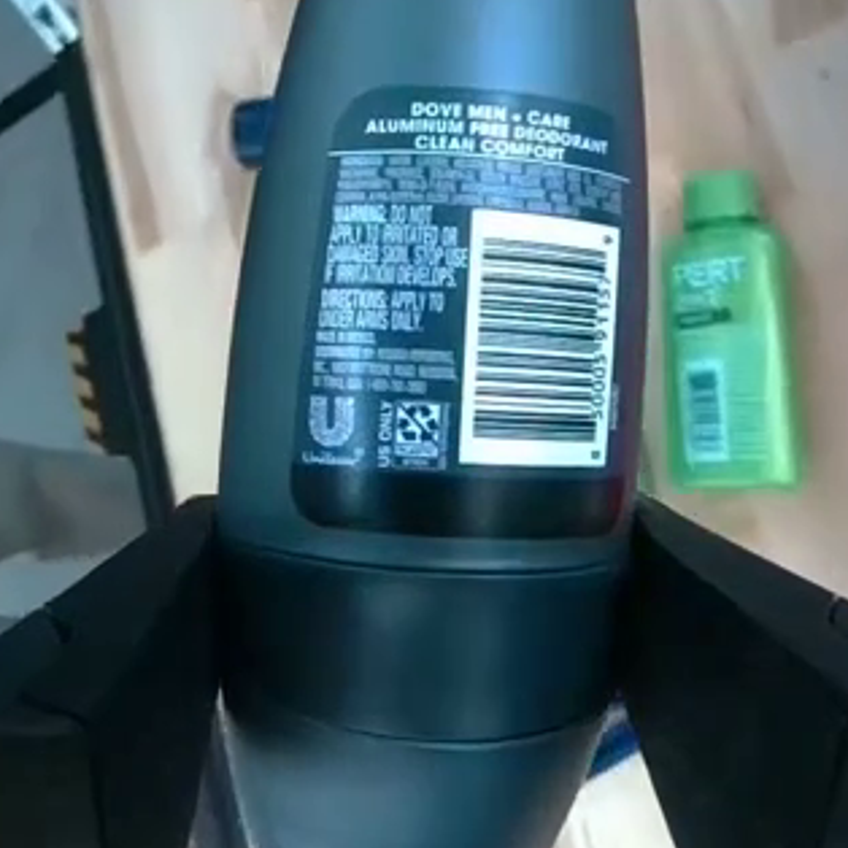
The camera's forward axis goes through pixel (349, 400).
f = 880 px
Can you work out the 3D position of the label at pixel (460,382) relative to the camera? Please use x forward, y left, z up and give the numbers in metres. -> (0.079, -0.011, 0.001)
